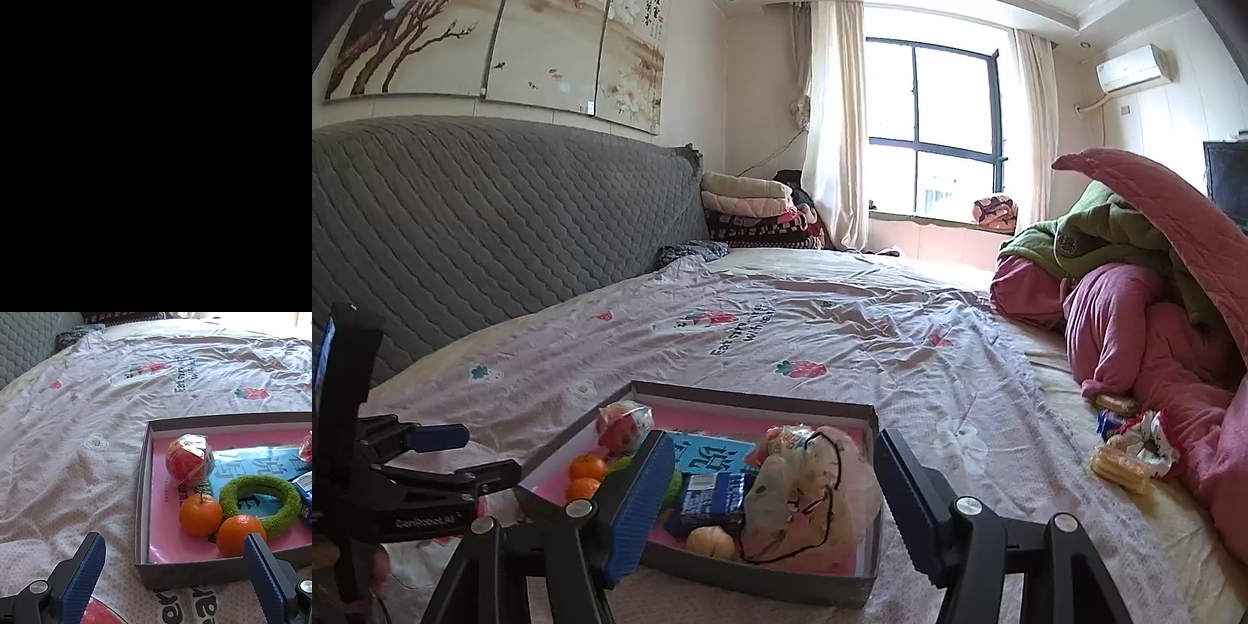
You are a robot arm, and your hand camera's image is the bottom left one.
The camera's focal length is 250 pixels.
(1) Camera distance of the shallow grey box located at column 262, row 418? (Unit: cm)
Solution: approximately 33.8 cm
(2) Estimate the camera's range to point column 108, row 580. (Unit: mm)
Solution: approximately 189 mm
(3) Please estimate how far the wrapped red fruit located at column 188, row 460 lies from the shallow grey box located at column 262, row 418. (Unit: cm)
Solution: approximately 17.2 cm
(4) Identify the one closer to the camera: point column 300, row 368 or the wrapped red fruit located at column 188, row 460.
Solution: the wrapped red fruit located at column 188, row 460
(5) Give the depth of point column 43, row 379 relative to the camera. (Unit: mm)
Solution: approximately 621 mm
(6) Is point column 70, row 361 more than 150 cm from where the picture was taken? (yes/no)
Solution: no
